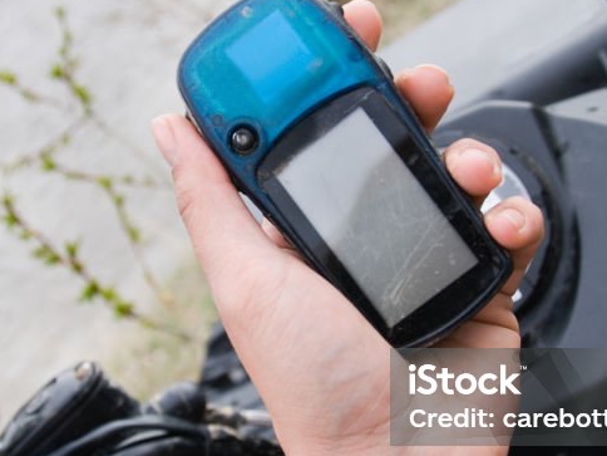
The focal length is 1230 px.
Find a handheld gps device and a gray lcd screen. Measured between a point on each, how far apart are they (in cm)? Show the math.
Handheld gps device: pixel (340, 161), depth ≈ 33.2 cm
Gray lcd screen: pixel (376, 217), depth ≈ 33.2 cm
Offset in the image plane ≈ 1.8 cm
Depth offset = 33.2 - 33.2 = 0.0 cm
Distance = √(offset in the image plane² + depth offset²) = √(1.8² + 0.0²) = 1.8 cm
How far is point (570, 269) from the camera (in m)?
0.356
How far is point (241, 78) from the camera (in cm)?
33.6
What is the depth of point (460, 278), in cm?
32.6
